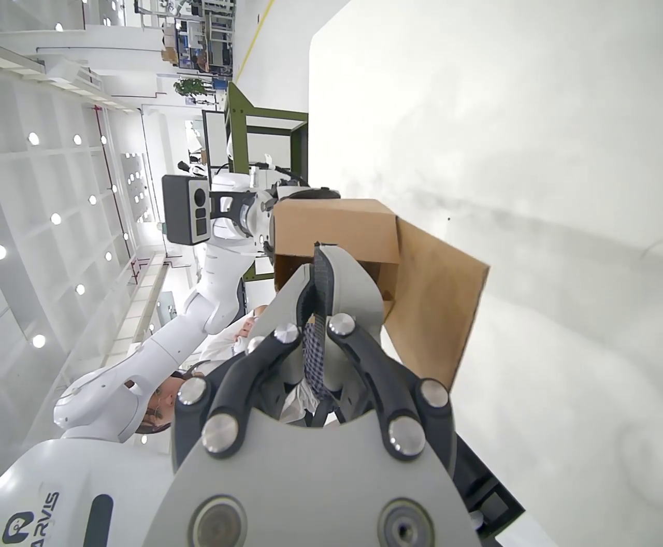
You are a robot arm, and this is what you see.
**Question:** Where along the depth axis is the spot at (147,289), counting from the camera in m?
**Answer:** 5.39 m.

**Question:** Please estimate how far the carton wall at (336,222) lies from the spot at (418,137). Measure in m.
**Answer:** 0.23 m.

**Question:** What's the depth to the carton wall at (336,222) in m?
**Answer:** 0.18 m.

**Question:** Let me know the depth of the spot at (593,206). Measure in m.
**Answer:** 0.17 m.

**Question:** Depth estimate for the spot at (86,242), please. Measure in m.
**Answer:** 4.28 m.

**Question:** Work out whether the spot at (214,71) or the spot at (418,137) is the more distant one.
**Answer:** The spot at (214,71).

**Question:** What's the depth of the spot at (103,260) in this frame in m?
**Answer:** 4.71 m.

